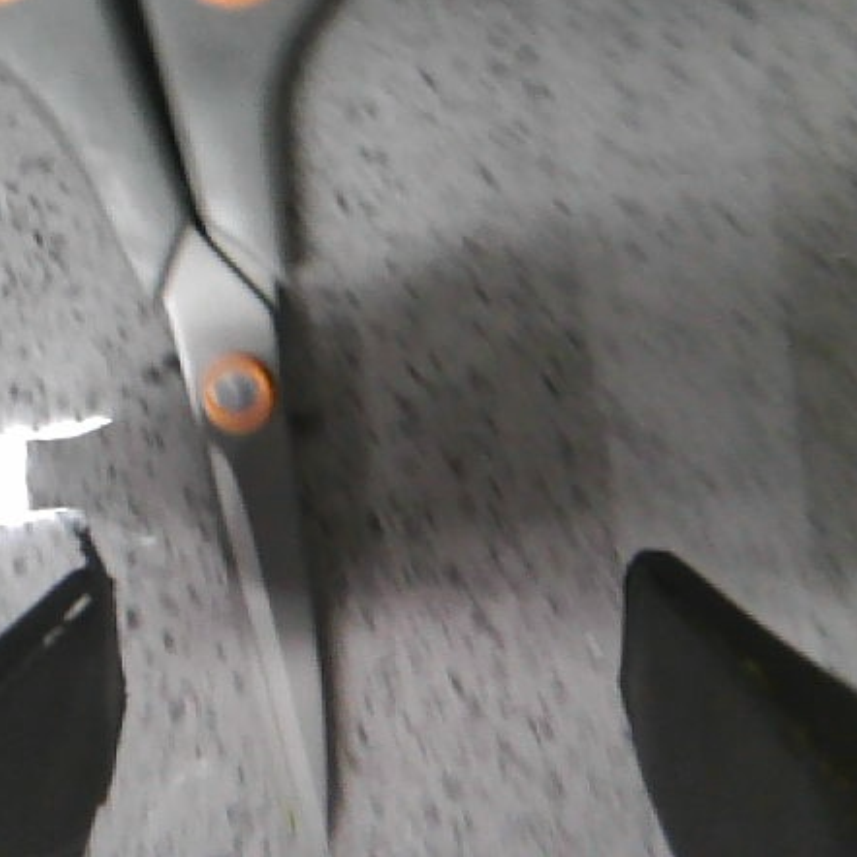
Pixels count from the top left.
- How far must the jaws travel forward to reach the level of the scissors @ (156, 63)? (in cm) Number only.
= 4.6
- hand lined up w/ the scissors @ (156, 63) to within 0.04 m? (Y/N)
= N.
